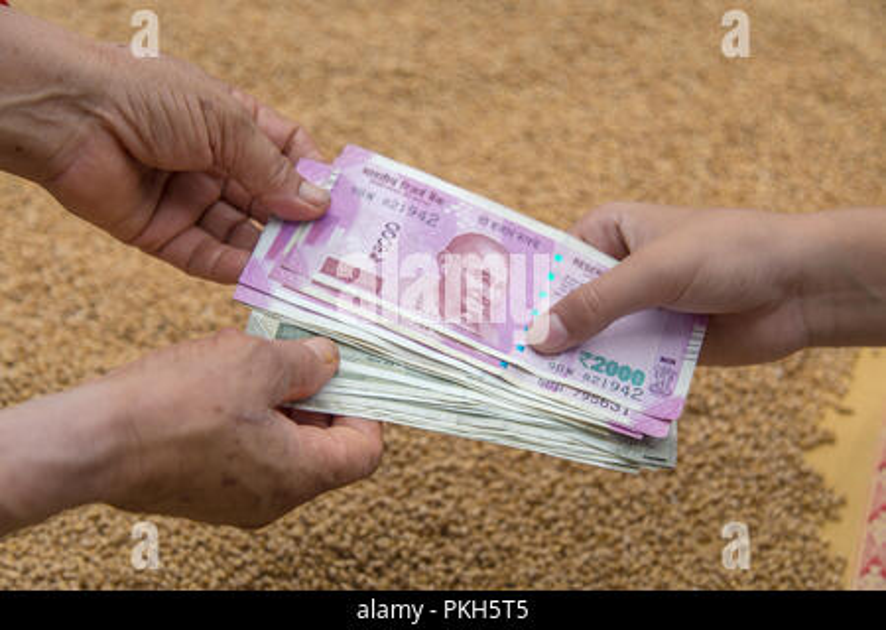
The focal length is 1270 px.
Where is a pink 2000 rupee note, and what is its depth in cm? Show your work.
Pixel: (505, 296)
Edge pixels: (300, 166), (690, 375)
Size in pixels = √((690 − 300)² + (375 − 166)²) = 442 px
Real size ≈ 16.8 cm
Distance from the camera = focal length × real size / size in pixels = 1270 × 16.8 / 442 = 48.3 cm
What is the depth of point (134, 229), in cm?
49.5
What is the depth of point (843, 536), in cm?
58.1
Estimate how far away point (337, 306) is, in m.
0.47
